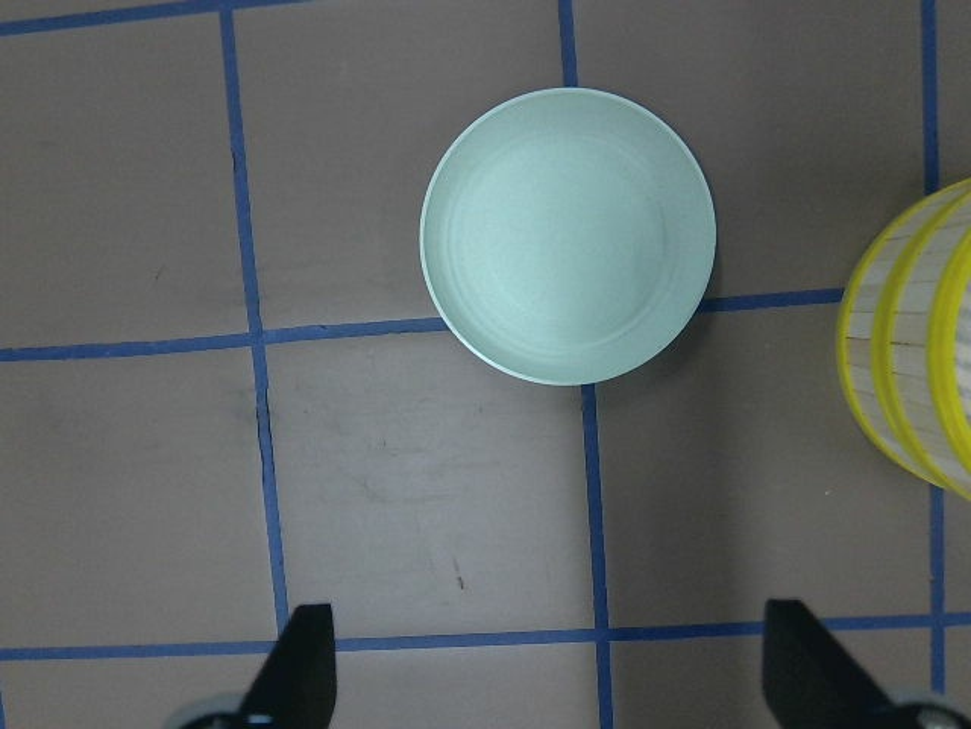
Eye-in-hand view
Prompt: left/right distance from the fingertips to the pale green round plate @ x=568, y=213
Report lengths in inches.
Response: Right by 1.6 in

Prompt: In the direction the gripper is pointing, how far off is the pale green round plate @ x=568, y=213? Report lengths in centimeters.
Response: 35.1 cm

